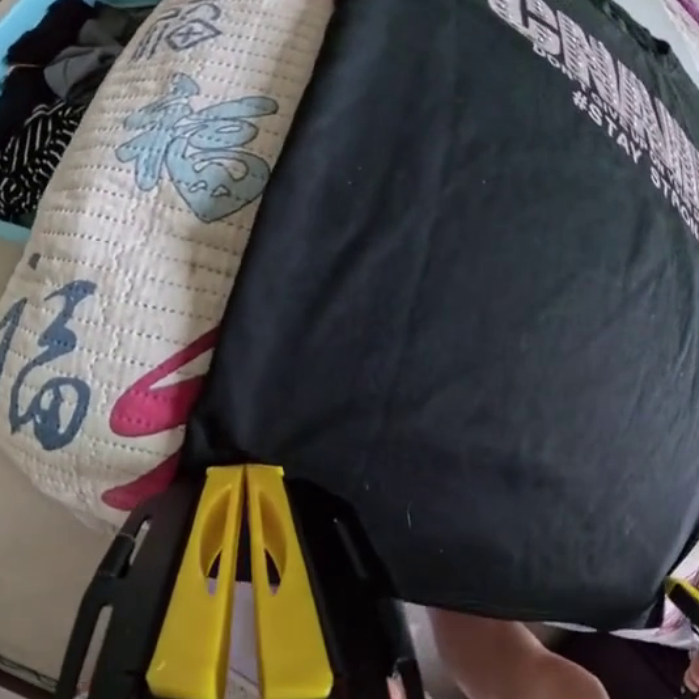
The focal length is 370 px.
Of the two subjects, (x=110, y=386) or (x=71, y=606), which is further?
(x=71, y=606)

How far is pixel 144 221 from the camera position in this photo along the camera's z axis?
0.17m

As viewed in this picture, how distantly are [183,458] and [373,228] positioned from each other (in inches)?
5.85

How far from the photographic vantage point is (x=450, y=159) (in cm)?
20.1

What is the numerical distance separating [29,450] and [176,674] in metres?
0.18

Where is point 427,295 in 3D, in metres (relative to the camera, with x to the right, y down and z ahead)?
(0.040, -0.028, 0.194)

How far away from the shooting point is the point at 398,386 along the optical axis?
0.19 meters

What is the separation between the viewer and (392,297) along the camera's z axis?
187mm

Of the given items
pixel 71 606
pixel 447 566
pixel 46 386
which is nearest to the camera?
pixel 46 386

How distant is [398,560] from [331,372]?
0.379ft

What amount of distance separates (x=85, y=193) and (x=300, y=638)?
0.23 metres

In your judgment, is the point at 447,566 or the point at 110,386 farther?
the point at 447,566

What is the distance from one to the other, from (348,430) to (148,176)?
6.71 inches

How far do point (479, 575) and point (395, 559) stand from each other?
0.07 meters

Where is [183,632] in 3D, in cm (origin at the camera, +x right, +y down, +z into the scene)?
(-3.0, 5.4, 5.1)

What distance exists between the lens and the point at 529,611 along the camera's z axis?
0.722ft

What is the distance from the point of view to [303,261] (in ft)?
0.57

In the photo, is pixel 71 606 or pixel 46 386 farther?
pixel 71 606

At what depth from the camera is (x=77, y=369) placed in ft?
0.50

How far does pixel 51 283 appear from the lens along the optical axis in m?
0.16

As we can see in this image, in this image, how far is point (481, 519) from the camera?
0.670 ft

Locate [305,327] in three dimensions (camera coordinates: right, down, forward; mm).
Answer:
(-20, -10, 175)

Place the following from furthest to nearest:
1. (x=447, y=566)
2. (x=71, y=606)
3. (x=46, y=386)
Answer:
(x=71, y=606), (x=447, y=566), (x=46, y=386)
